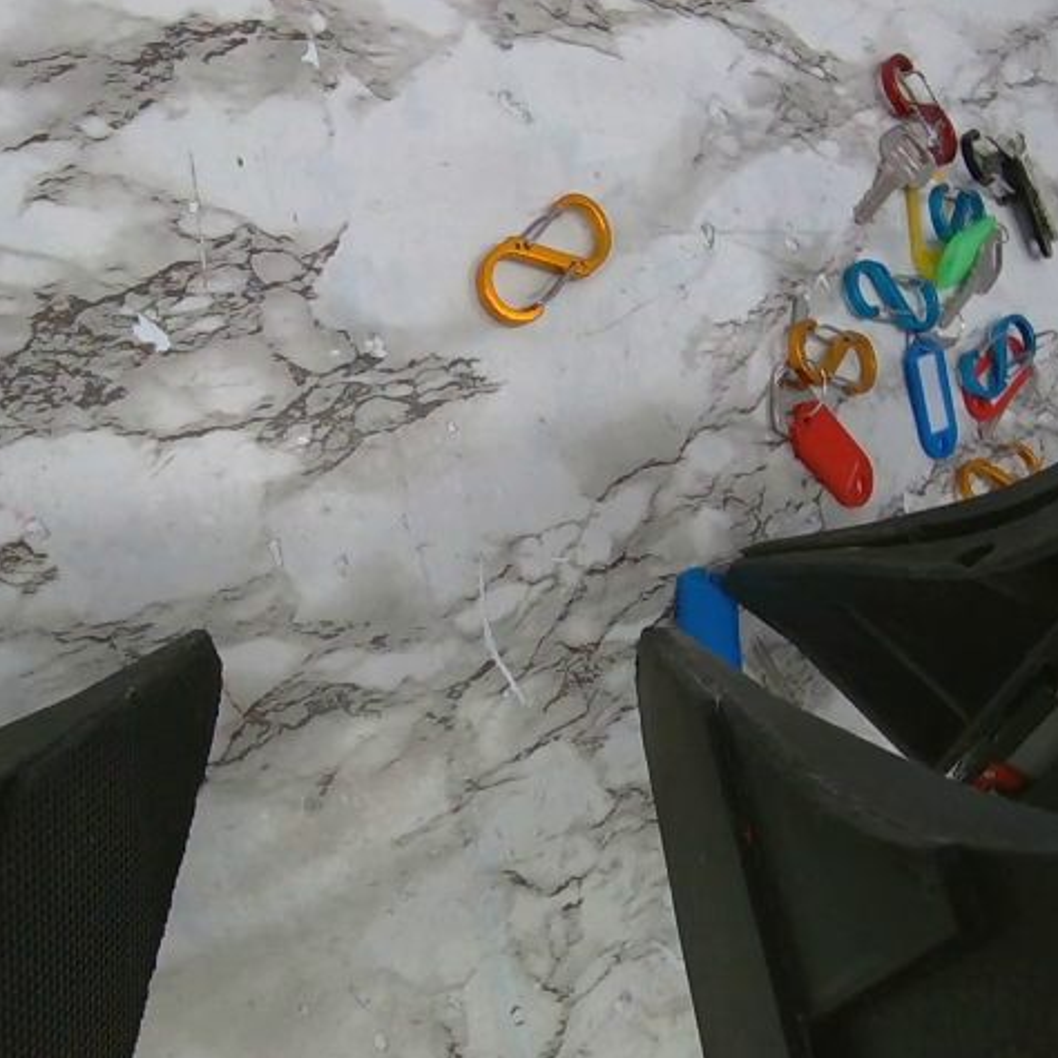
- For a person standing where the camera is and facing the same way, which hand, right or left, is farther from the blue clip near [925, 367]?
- left
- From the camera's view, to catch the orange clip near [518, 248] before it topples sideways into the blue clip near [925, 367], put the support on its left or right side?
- right
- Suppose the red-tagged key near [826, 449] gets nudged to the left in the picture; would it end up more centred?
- yes
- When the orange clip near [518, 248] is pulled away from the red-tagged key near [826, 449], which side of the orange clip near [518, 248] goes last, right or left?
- right
